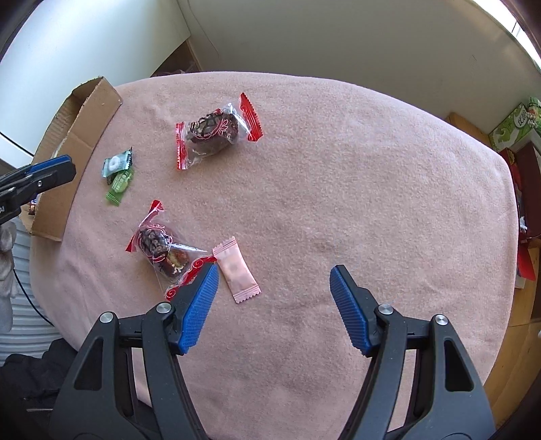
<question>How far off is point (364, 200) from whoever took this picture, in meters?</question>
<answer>0.157 m, roughly.</answer>
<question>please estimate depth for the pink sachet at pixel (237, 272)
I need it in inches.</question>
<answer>6.0 in, roughly.</answer>
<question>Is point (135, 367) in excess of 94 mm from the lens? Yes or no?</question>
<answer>Yes.</answer>
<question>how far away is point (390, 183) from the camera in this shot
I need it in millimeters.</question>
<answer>158 mm, roughly.</answer>
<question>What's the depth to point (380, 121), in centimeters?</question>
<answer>Its depth is about 17.4 cm.</answer>
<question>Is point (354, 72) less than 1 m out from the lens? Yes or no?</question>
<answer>Yes.</answer>
